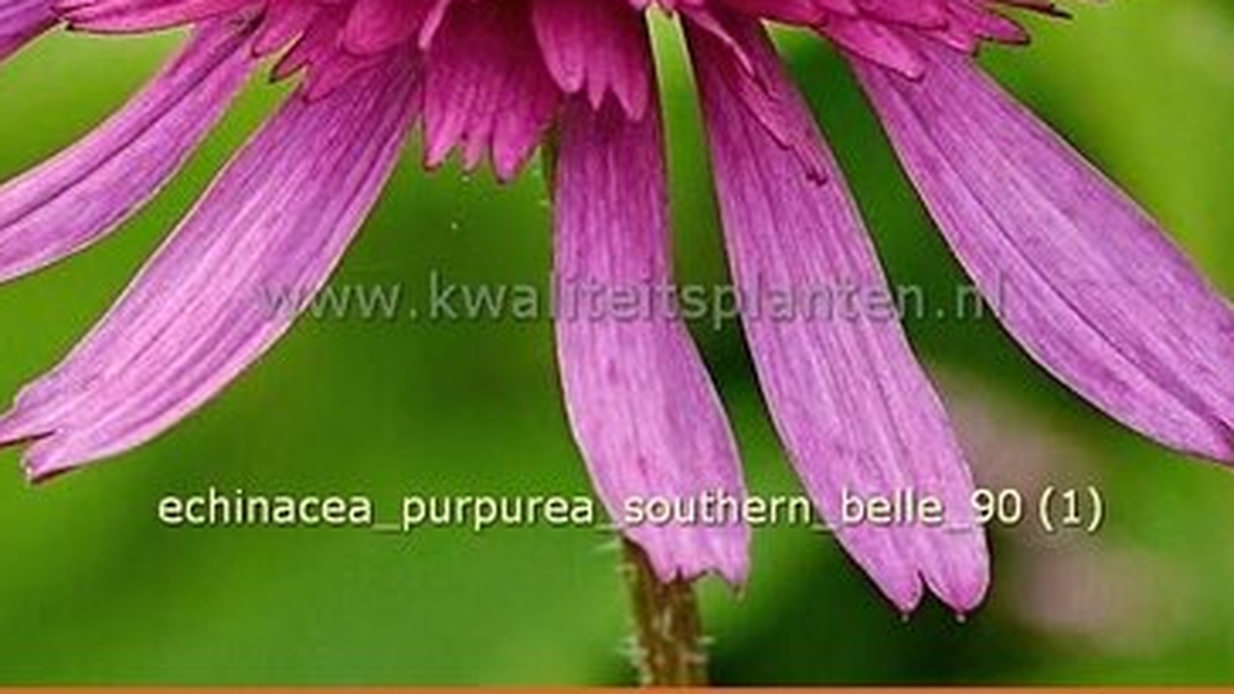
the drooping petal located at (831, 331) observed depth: 22 cm
